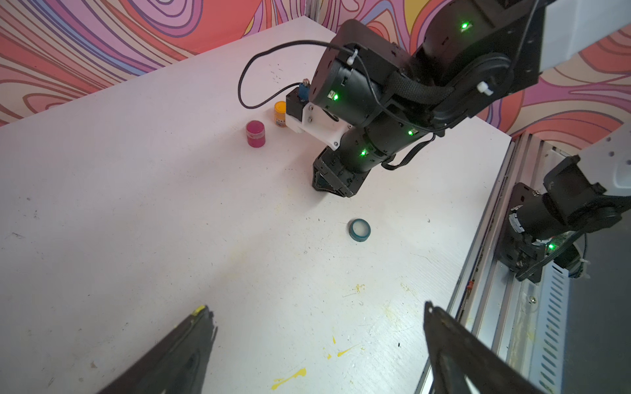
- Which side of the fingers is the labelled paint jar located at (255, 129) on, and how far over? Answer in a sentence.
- The lateral move that lines the hand up with the labelled paint jar located at (255, 129) is 0.108 m to the left.
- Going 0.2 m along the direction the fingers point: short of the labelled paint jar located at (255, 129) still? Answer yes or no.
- yes
